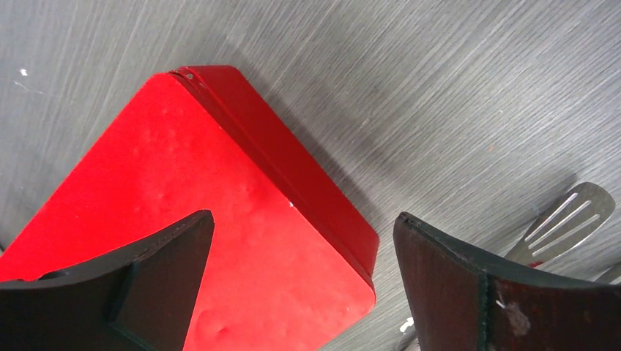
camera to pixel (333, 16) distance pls 21.9 centimeters
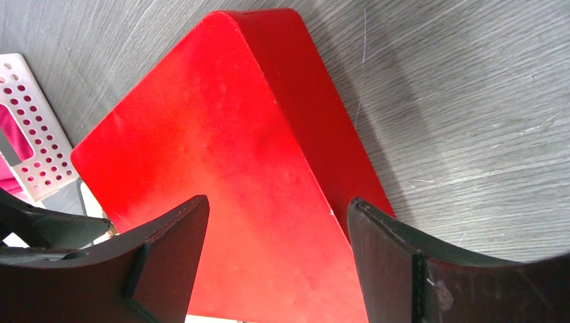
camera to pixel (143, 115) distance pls 19.1 centimeters
